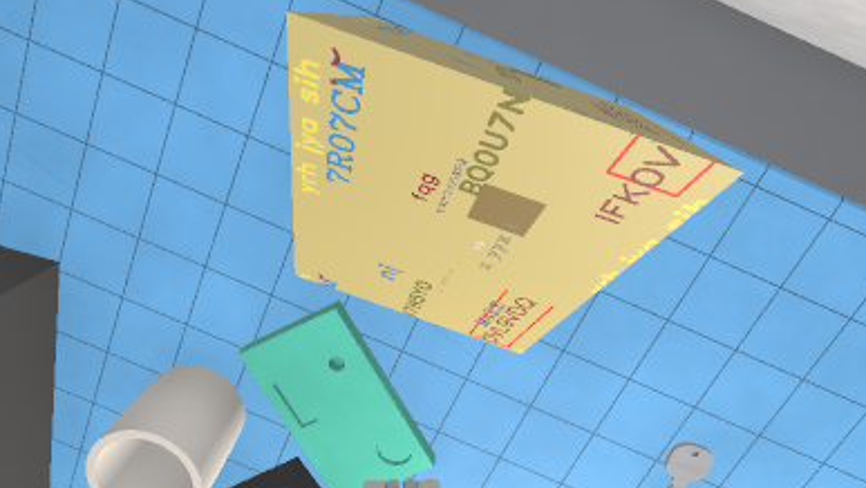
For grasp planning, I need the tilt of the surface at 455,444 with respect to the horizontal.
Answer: 0°
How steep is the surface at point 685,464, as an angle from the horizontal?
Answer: 1°
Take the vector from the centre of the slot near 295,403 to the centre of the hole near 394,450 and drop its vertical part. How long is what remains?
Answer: 2.5 inches
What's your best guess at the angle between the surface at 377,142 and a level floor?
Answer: 43°
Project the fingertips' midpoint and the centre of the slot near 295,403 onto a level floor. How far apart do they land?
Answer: 5.8 inches
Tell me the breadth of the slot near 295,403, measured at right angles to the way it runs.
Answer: 0.5 inches
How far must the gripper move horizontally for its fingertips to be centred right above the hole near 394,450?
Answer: 6.0 inches
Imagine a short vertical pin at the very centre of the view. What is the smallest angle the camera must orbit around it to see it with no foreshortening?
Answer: 70°
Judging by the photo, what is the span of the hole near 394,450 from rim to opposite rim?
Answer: 0.8 inches
